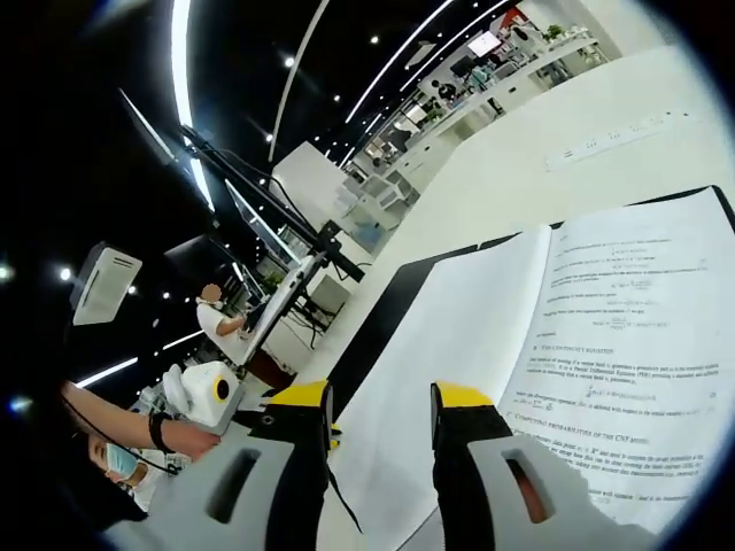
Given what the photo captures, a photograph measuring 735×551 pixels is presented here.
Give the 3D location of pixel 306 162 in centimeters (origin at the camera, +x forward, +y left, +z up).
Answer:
(428.2, 141.7, 236.1)

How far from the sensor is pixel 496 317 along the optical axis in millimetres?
179

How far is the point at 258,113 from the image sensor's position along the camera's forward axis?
2.661 meters

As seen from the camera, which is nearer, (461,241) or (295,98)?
(461,241)

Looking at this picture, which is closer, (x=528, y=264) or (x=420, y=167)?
(x=528, y=264)

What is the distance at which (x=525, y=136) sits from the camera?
38.1cm

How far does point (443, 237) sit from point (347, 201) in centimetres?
381.6

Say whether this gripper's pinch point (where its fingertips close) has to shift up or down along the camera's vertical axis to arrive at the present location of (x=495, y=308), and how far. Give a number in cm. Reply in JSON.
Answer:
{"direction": "up", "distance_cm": 3.8}

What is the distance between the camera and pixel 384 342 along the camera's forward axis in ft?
1.003

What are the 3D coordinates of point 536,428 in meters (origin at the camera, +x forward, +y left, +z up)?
(0.092, -0.087, -0.081)

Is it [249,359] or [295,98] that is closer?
[249,359]

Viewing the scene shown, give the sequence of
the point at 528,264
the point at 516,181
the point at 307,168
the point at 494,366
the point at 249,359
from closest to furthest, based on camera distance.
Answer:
the point at 494,366
the point at 528,264
the point at 516,181
the point at 249,359
the point at 307,168

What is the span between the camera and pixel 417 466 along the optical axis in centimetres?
13.2

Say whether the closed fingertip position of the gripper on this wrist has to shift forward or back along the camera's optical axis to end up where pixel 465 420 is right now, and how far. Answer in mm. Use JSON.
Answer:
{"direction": "back", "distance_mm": 53}

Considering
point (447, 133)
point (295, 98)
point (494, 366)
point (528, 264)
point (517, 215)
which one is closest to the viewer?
point (494, 366)

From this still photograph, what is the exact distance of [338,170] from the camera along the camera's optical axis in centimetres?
445.0

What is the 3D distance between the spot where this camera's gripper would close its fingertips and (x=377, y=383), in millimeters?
135

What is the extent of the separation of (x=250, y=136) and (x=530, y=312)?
13.851ft

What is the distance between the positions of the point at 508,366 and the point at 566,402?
53mm

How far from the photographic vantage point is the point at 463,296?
238mm

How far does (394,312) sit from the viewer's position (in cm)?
34.1

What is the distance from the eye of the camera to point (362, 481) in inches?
6.04

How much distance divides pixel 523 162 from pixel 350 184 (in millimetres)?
3658

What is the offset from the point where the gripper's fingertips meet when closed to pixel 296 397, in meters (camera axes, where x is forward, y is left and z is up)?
(-0.042, 0.035, 0.016)

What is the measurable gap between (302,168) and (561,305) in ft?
16.118

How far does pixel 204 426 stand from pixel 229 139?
12.741ft

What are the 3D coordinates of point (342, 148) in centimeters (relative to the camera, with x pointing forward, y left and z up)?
(502.9, 80.1, 308.7)
